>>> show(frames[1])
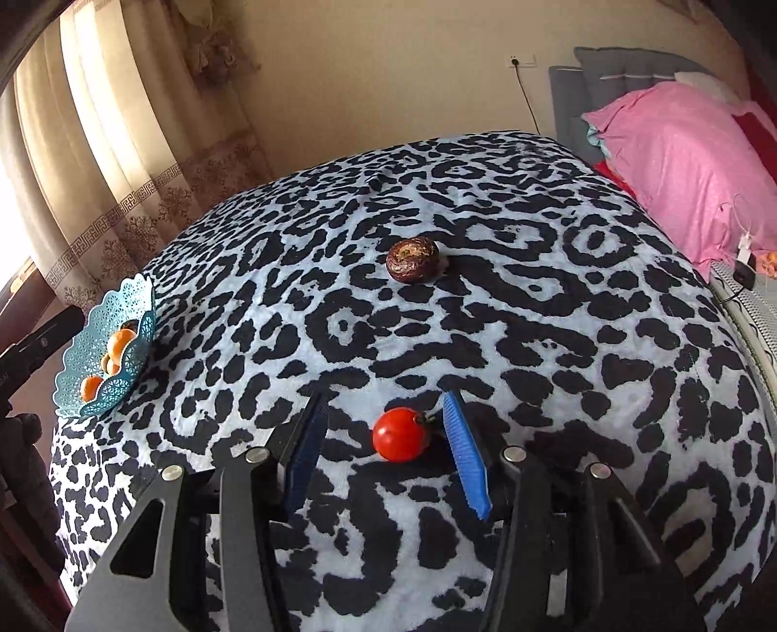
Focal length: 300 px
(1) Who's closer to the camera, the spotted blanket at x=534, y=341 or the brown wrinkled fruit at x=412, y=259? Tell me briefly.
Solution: The spotted blanket is the nearer one.
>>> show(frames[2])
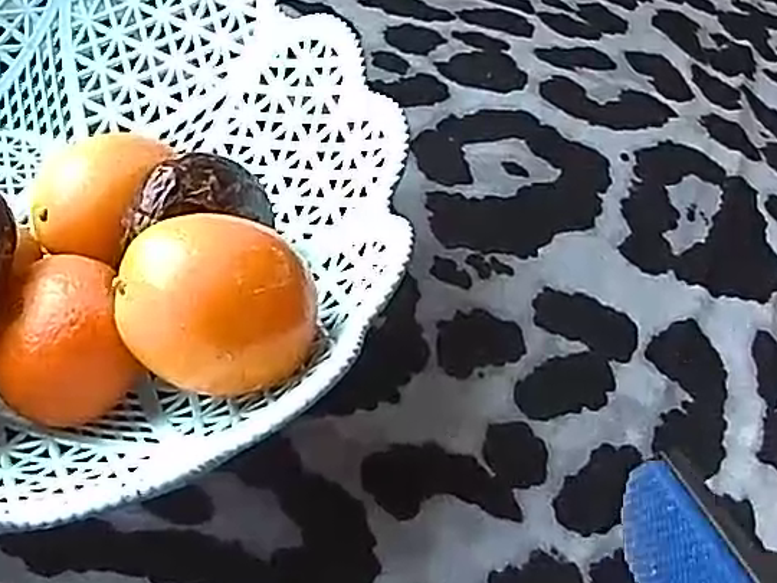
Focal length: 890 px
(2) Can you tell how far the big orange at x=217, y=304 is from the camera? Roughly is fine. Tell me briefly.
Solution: It's about 17 centimetres away.
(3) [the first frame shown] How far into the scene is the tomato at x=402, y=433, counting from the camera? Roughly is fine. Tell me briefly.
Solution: Maybe 13 centimetres.
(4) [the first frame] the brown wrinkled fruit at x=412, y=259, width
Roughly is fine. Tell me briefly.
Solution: Close to 4 centimetres.
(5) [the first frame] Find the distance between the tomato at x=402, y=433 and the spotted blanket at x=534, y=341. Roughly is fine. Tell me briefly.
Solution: I get 10 centimetres.
